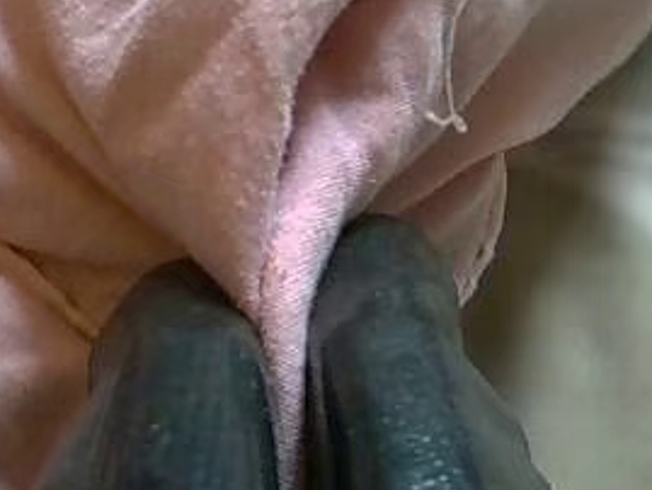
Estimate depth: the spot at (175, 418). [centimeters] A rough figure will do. 6 cm
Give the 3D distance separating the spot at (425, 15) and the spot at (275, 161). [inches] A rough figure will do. 1 in
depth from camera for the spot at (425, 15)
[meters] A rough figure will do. 0.09 m
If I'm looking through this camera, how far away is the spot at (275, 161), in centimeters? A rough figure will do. 8 cm
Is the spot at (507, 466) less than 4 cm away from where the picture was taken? No
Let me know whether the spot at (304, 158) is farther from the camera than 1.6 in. Yes
